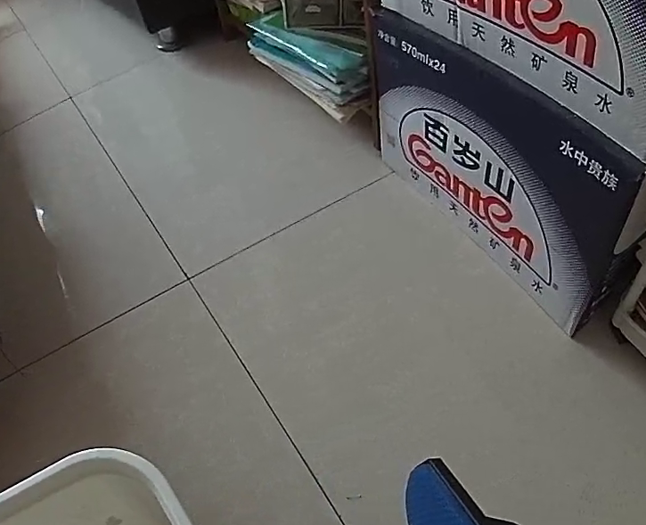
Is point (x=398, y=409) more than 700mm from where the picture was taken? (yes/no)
no
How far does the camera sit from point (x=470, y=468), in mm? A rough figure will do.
499
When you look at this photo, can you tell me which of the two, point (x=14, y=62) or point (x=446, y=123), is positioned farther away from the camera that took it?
point (x=14, y=62)
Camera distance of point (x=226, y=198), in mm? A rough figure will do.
755
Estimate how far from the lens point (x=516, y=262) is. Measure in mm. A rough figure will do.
613
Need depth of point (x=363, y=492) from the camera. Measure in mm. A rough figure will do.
489
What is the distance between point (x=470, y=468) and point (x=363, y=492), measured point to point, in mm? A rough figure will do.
110
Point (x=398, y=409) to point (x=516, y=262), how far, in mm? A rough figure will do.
220
